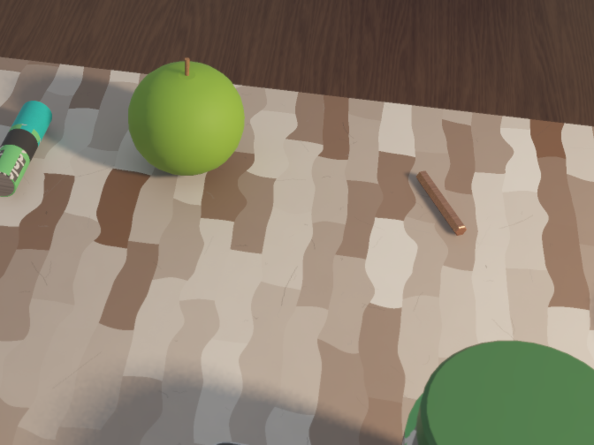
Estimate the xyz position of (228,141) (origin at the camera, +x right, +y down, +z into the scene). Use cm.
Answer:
(-3.7, -4.4, 62.2)

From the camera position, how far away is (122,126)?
0.676 metres

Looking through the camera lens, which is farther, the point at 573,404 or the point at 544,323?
the point at 544,323

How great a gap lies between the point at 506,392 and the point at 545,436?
0.023m

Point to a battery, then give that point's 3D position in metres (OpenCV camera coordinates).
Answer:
(18, 149), at (-0.152, -0.040, 0.626)

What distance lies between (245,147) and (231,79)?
43.73 inches

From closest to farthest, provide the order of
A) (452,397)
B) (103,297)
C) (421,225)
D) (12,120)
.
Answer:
(452,397), (103,297), (421,225), (12,120)

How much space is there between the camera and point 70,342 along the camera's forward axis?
55.1 cm

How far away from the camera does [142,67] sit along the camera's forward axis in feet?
5.806

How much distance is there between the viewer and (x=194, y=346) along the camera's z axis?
0.555m

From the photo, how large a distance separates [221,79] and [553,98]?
1.250 metres

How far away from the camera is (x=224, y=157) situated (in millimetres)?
630

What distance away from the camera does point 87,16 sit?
73.36 inches

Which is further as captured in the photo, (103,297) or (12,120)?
(12,120)

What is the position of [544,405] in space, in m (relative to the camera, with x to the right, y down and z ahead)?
(0.090, 0.067, 0.421)

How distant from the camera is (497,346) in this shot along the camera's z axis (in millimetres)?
440

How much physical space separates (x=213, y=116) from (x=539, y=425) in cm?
26.9

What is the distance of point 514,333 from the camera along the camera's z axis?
57.7 cm
